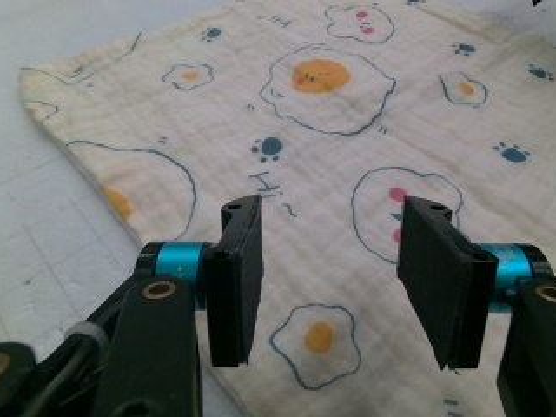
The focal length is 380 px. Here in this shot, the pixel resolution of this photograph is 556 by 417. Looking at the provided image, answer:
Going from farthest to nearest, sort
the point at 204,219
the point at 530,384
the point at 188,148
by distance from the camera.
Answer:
the point at 188,148 → the point at 204,219 → the point at 530,384

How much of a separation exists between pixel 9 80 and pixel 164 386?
0.242 metres

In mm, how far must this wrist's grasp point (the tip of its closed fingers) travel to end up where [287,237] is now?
40

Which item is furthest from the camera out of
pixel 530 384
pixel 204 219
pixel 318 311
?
pixel 204 219

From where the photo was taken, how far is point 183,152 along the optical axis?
182mm

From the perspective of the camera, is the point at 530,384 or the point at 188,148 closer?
the point at 530,384

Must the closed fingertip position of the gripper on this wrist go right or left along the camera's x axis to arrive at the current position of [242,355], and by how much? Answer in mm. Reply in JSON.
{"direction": "left", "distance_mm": 22}

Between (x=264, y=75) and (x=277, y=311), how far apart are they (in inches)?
5.82

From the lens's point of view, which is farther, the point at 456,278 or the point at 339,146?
the point at 339,146

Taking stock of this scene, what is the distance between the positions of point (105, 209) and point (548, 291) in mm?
154

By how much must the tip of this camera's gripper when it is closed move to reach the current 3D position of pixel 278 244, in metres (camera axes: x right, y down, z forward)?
(-0.014, 0.007, 0.036)

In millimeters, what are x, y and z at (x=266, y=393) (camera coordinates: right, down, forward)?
(-3, 56, 115)

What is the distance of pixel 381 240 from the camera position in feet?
0.491

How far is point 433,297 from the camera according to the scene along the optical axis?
0.264 feet

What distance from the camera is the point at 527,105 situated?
8.17 inches

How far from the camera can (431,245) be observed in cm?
8.2

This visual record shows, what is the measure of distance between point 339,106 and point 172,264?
0.503 feet

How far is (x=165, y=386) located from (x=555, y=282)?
2.67 inches

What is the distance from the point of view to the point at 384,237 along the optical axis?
0.495 ft

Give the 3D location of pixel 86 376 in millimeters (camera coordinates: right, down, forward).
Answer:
(-30, 26, 61)

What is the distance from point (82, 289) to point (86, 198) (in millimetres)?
44

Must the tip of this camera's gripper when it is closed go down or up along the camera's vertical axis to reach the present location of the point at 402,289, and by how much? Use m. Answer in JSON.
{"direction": "down", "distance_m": 0.022}

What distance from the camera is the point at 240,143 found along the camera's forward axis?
0.186 meters

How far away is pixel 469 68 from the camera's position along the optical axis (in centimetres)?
23.2

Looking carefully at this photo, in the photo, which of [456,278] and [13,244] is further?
[13,244]

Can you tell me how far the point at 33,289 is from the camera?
0.451 ft

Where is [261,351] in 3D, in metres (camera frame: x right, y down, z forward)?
(-0.005, 0.046, 0.123)
